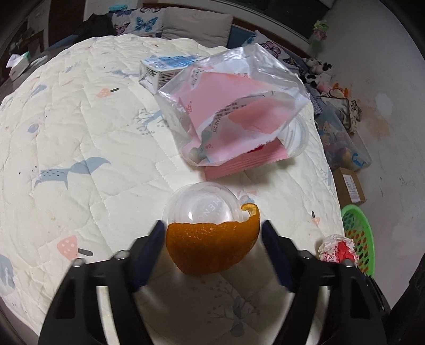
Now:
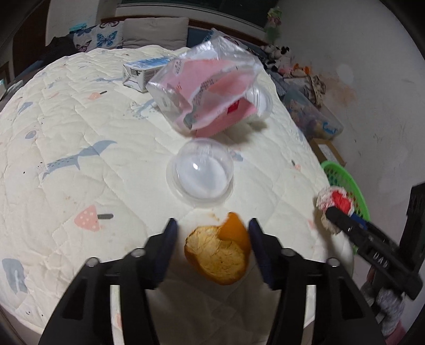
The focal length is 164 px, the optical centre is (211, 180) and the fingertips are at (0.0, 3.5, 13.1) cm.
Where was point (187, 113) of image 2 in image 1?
[194, 147]
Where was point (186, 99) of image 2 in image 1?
[195, 128]
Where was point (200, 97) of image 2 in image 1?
[217, 124]
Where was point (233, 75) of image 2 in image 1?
[266, 104]
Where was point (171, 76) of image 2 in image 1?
[186, 88]
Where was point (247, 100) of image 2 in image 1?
[277, 140]
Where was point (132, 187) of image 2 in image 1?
[116, 226]
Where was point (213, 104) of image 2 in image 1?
[232, 137]
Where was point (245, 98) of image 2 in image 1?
[276, 138]
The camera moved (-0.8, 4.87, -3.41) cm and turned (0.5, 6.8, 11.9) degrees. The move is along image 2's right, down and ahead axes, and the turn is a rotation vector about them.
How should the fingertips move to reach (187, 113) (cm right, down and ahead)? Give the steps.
Match in image 1: (194, 147)
Lens distortion: too large to triangulate
Estimated depth ≈ 16.0 cm
Right of the camera ≈ -2.5 cm
Down from the camera ≈ -7.0 cm
From the fingertips = (right, down, depth) − fingertips = (-2.5, -7.0, 16.0) − (0.0, 3.5, 13.1) = (-2.5, -10.5, 2.9) cm
Is that point where the fingertips would close? no
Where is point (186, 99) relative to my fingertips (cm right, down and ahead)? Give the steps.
Match in image 1: (195, 128)
Lens distortion: too large to triangulate
Estimated depth ≈ 15.2 cm
Right of the camera ≈ -2.6 cm
Down from the camera ≈ -8.3 cm
From the fingertips = (right, down, depth) − fingertips = (-2.6, -8.3, 15.2) − (0.0, 3.5, 13.1) = (-2.6, -11.8, 2.1) cm
Is that point where the fingertips would close? no
